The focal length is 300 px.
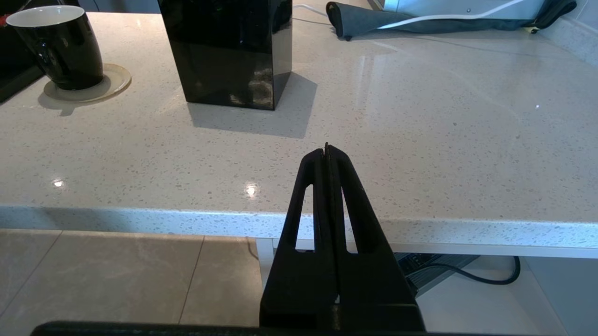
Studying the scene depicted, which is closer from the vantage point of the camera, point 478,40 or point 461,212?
point 461,212

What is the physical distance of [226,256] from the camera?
117.2cm

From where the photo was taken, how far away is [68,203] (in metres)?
0.279

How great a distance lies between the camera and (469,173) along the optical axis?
307mm

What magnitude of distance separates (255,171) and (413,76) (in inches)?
12.30

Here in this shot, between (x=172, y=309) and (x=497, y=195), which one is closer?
(x=497, y=195)

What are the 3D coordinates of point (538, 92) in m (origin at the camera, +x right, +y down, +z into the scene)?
(0.347, -0.114, 0.440)

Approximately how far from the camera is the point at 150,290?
1.077m

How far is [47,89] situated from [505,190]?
23.86 inches

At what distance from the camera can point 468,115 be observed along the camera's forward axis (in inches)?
15.32

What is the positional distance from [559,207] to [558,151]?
0.327ft

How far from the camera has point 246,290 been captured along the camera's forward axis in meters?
1.082

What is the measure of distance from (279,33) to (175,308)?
102.0 centimetres

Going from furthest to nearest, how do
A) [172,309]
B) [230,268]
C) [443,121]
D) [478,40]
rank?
[230,268], [172,309], [478,40], [443,121]

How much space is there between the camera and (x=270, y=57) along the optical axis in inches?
13.32

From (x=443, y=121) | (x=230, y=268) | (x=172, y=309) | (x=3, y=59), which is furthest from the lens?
(x=230, y=268)

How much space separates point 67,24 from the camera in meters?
0.378

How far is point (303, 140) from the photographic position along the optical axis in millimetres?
345

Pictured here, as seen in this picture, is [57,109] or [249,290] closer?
[57,109]

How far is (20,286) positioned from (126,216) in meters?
1.236

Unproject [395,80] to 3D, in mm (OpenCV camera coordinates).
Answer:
(143, -136, 459)

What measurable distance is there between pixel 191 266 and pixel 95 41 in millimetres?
909

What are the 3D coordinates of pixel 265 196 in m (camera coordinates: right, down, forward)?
(-0.034, 0.025, 0.283)
